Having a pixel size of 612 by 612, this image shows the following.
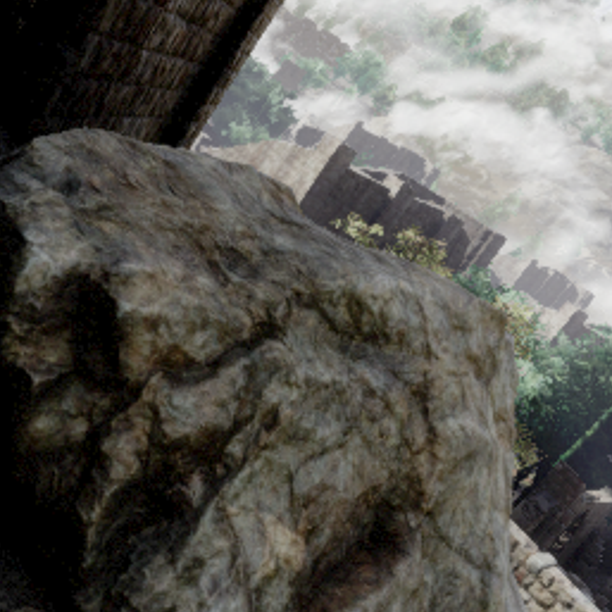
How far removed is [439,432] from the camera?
6319mm

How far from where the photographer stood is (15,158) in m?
3.60

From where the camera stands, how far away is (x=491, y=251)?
55.8m

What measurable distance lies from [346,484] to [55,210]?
280cm

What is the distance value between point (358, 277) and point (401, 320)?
638mm

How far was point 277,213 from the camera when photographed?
221 inches

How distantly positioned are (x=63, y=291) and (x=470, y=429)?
13.7ft

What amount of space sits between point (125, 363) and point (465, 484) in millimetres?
3983

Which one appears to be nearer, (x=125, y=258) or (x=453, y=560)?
(x=125, y=258)

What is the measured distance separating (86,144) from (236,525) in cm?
214

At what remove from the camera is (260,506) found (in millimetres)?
4357

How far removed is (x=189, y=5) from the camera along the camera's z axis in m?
8.69

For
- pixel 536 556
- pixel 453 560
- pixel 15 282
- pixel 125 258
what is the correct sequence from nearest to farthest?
pixel 15 282 < pixel 125 258 < pixel 453 560 < pixel 536 556

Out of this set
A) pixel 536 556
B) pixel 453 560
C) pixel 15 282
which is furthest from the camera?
pixel 536 556

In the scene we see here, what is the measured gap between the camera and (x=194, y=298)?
4003 millimetres

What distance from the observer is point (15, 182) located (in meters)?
3.41

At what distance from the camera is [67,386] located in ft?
11.3

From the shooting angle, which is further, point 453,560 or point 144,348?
point 453,560

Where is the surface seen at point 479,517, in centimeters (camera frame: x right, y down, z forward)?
(132, 168, 726)

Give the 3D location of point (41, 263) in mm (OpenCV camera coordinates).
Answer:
(-1170, -187, 3214)

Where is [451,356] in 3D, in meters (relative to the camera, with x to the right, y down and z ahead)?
(1.06, 0.33, 6.64)

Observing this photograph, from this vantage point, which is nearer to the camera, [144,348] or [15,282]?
[15,282]

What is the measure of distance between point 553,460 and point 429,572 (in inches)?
1684
